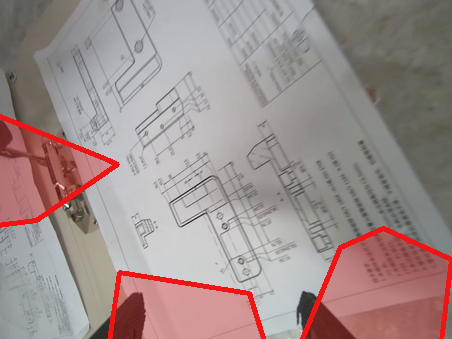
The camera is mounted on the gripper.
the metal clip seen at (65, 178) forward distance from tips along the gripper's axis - 5.3 in
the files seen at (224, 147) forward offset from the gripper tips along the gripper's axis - 3.1 in
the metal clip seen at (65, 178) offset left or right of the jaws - left by 6.3 in
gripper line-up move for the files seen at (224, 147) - right by 0.1 in, up by 1.6 in
